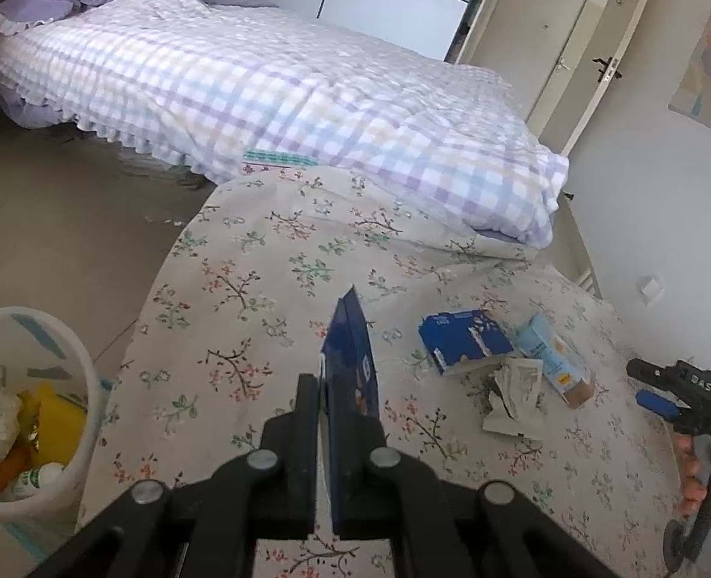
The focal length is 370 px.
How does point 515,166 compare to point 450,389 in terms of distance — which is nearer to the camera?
point 450,389

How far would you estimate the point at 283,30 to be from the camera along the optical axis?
88.8 cm

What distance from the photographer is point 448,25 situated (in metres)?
1.764

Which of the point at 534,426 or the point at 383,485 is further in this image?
the point at 534,426

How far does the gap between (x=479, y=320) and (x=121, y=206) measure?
2.775 ft

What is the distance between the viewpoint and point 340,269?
386 millimetres

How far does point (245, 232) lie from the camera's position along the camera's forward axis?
0.377 meters

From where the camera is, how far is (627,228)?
3.941 ft

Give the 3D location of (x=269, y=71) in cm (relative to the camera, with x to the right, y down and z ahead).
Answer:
(-12.8, -34.3, 50.0)

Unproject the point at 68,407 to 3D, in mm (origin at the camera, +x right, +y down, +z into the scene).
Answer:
(-259, 109, 250)

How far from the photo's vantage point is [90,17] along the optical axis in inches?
25.63

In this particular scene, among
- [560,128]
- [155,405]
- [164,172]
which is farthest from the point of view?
[560,128]

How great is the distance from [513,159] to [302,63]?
387mm

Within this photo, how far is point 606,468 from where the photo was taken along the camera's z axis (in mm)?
329

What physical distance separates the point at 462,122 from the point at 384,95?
14.8 centimetres

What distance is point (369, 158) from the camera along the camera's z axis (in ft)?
1.493

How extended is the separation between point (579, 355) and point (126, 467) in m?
0.538

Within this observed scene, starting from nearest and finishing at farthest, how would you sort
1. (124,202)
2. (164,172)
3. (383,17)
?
(124,202) → (164,172) → (383,17)

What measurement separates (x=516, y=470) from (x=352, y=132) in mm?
451

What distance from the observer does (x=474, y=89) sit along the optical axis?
1096 mm

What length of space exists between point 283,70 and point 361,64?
1.030ft

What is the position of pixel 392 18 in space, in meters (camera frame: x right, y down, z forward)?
(0.268, -1.665, 1.839)

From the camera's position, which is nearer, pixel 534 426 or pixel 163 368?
pixel 163 368
